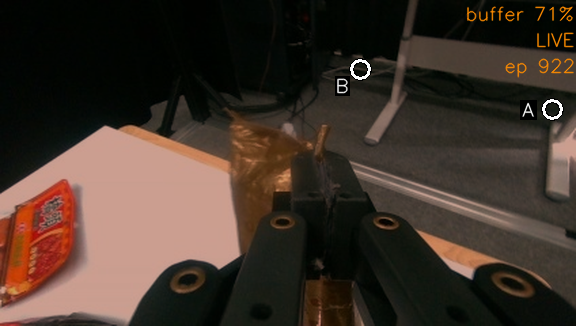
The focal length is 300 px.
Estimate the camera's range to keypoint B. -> Roughly 6.6ft
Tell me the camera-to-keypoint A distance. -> Roughly 5.1ft
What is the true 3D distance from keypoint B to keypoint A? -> Roughly 3.5ft
